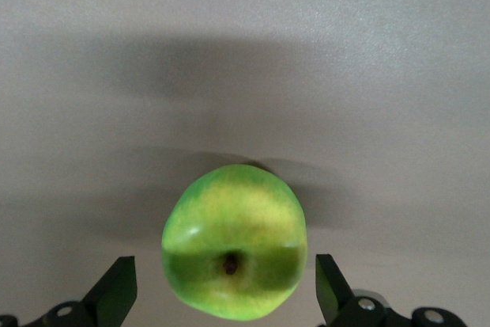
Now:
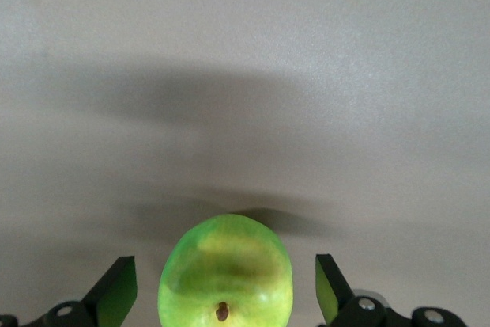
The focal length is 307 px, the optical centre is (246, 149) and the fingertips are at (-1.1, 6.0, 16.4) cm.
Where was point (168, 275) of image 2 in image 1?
[170, 228]
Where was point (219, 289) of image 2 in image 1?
[225, 240]
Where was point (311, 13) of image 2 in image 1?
out of view
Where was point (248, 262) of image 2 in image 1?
[256, 211]
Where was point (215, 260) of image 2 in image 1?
[219, 210]
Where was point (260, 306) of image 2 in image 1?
[271, 258]
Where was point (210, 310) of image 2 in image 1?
[217, 264]
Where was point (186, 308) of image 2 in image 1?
[191, 262]
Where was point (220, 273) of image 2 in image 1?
[225, 224]
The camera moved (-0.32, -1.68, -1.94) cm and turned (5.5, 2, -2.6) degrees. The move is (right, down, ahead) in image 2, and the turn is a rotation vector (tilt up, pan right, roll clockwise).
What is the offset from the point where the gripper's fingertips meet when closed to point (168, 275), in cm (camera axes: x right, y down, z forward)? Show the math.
Same point in image 1: (170, 228)
Lens distortion: small
Without the rotation = (170, 228) rotated by (-5.5, -2, 2.6) degrees = (152, 257)
Disparity in y = 257 - 275 = -18 px
Pixels from centre = 257 - 149 = 108 px
Depth = (focal length * move down - pixels from centre * move ahead) / disparity = (307 * (-1.68) - 108 * (-1.94)) / (-18) = (-515.76 - (-209.52)) / (-18) = -306.24 / (-18) = 17.0 cm
Right of the camera = (x - centre x) * depth / focal length = (168 - 246) * 17.0 / 307 = -4.3 cm
Down from the camera = (y - centre y) * depth / focal length = (275 - 149) * 17.0 / 307 = 7.0 cm
From the fingertips = (right, down, depth) - fingertips = (-4.3, 7.0, 17.0) - (-1.1, 6.0, 16.4) = (-3.2, 1.0, 0.6) cm
Between the fingers? maybe
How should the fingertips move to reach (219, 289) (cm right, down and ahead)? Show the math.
Same point in image 1: (225, 240)
Lens distortion: small
Without the rotation = (225, 240) rotated by (-5.5, -2, 2.6) degrees = (208, 272)
Disparity in y = 272 - 289 = -17 px
Pixels from centre = 272 - 149 = 123 px
Depth = (focal length * move down - pixels from centre * move ahead) / disparity = (307 * (-1.68) - 123 * (-1.94)) / (-17) = (-515.76 - (-238.62)) / (-17) = -277.14 / (-17) = 16.3 cm
Right of the camera = (x - centre x) * depth / focal length = (219 - 246) * 16.3 / 307 = -1.4 cm
Down from the camera = (y - centre y) * depth / focal length = (289 - 149) * 16.3 / 307 = 7.4 cm
From the fingertips = (right, down, depth) - fingertips = (-1.4, 7.4, 16.3) - (-1.1, 6.0, 16.4) = (-0.3, 1.4, -0.1) cm
Between the fingers? maybe
